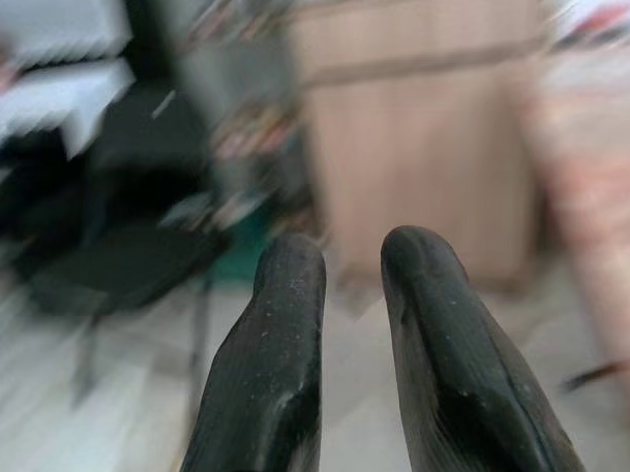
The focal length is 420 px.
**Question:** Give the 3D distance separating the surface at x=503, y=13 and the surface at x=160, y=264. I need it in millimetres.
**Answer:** Approximately 914 mm

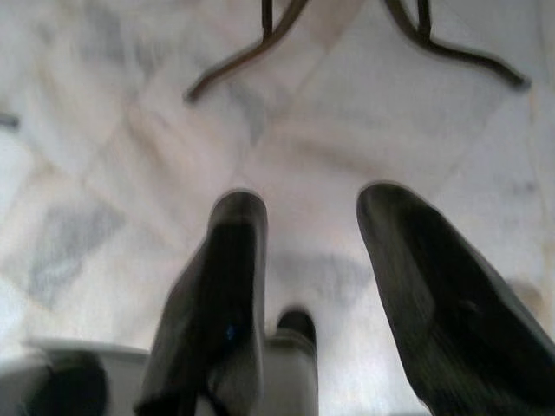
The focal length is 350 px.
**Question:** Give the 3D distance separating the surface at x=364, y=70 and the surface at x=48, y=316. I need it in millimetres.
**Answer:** Approximately 791 mm

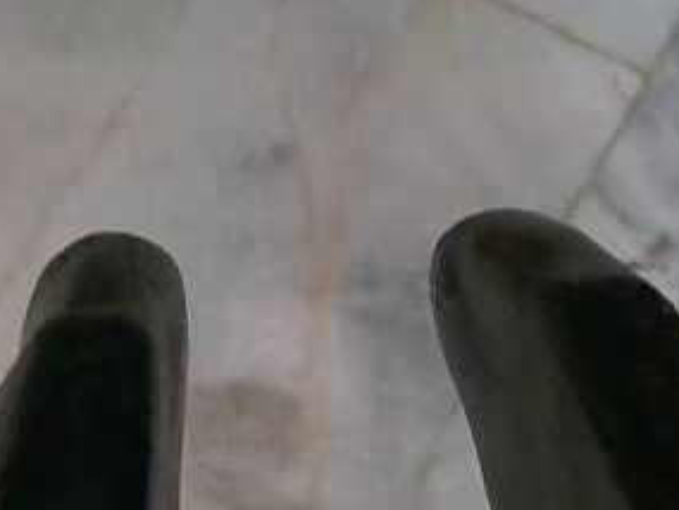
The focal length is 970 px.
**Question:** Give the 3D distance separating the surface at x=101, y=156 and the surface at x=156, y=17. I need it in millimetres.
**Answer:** Approximately 111 mm

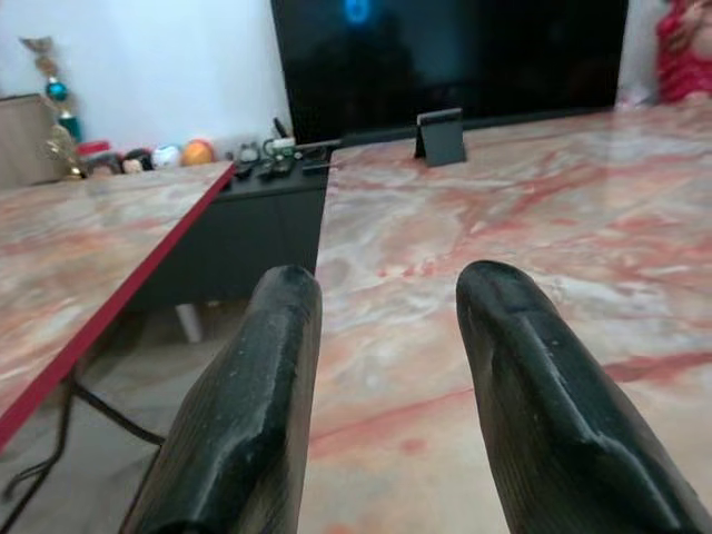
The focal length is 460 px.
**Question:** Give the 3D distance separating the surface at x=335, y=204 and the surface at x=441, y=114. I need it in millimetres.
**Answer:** Approximately 242 mm

